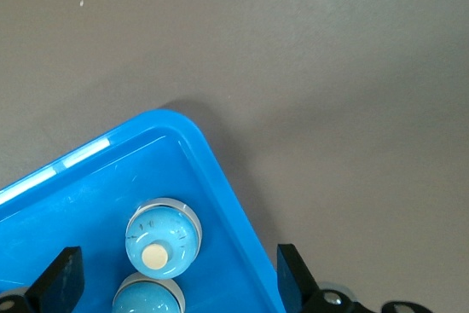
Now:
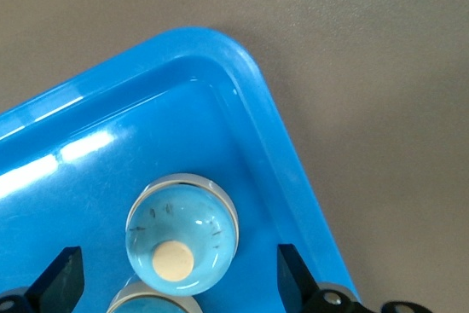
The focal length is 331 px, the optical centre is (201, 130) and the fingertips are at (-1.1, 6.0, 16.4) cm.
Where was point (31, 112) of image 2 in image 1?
[59, 166]
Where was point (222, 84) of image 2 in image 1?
[183, 141]
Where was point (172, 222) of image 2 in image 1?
[153, 232]
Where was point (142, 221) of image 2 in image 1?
[135, 232]
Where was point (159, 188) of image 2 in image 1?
[145, 209]
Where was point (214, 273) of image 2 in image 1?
[183, 263]
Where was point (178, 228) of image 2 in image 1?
[157, 236]
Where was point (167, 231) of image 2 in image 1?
[150, 238]
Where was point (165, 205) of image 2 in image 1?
[148, 222]
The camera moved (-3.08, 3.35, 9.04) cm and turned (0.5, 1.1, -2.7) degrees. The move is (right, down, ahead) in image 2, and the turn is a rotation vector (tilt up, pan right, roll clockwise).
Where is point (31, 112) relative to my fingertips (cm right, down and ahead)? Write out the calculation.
Match in image 1: (59, 166)
Lens distortion: small
With the camera's turn undone = (59, 166) rotated by (-0.5, -1.1, 2.7) degrees = (50, 162)
Shift in y = 162 − 112 = 50 px
Pixels from centre = 162 − 130 = 32 px
Depth = (focal length × move down − pixels from centre × move ahead) / shift = (331 × 3.35 − 32 × 9.04) / 50 = (1108.85 − 289.28) / 50 = 819.57 / 50 = 16.4 cm
Right of the camera = (x − centre x) × depth / focal length = (31 − 201) × 16.4 / 331 = -8.4 cm
Down from the camera = (y − centre y) × depth / focal length = (112 − 130) × 16.4 / 331 = -0.9 cm
From the fingertips = (right, down, depth) − fingertips = (-8.4, -0.9, 16.4) − (-1.1, 6.0, 16.4) = (-7.3, -6.9, 0.0) cm
Is that point where the fingertips would close? no
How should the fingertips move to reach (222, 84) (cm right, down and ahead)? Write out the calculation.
Match in image 1: (183, 141)
Lens distortion: small
With the camera's turn undone = (183, 141) rotated by (-0.5, -1.1, 2.7) degrees = (176, 143)
Shift in y = 143 − 84 = 59 px
Pixels from centre = 143 − 130 = 13 px
Depth = (focal length × move down − pixels from centre × move ahead) / shift = (331 × 3.35 − 13 × 9.04) / 59 = (1108.85 − 117.52) / 59 = 991.33 / 59 = 16.8 cm
Right of the camera = (x − centre x) × depth / focal length = (222 − 201) × 16.8 / 331 = 1.1 cm
Down from the camera = (y − centre y) × depth / focal length = (84 − 130) × 16.8 / 331 = -2.3 cm
From the fingertips = (right, down, depth) − fingertips = (1.1, -2.3, 16.8) − (-1.1, 6.0, 16.4) = (2.2, -8.3, 0.4) cm
Is that point where the fingertips would close? no
